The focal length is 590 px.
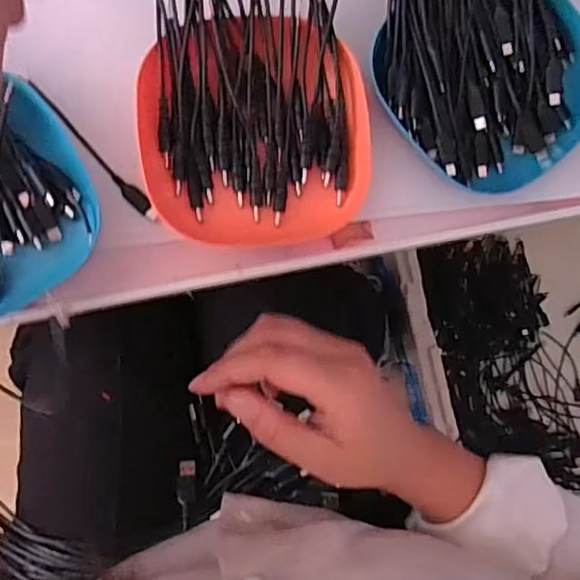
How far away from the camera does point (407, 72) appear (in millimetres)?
376

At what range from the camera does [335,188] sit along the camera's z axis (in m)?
0.386

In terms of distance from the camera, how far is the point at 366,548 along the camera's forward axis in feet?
0.966

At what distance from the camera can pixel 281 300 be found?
0.742 meters

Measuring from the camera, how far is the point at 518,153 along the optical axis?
0.400 meters

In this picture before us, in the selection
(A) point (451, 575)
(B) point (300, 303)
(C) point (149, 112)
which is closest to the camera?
(A) point (451, 575)

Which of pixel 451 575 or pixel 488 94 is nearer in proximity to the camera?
pixel 451 575

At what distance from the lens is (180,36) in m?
0.368

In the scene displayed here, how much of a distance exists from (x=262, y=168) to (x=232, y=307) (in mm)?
357

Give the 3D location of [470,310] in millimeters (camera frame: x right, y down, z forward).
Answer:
(249, 29, 801)

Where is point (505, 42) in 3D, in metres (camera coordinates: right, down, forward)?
(0.140, -0.159, 0.387)

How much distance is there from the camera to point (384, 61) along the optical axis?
381 mm

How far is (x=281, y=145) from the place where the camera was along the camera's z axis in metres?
0.387

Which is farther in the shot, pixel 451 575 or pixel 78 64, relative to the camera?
pixel 78 64

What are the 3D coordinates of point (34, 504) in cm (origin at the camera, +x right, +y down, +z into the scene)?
(-19.5, 16.5, 44.8)

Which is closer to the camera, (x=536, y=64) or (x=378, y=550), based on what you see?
(x=378, y=550)

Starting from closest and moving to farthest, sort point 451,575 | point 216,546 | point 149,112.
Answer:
point 451,575 < point 216,546 < point 149,112

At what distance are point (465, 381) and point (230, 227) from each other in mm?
542

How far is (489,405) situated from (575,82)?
1.816 feet

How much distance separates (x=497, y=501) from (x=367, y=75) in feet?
0.890

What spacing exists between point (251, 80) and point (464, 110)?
0.139 meters

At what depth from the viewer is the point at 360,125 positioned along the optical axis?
37.9 cm
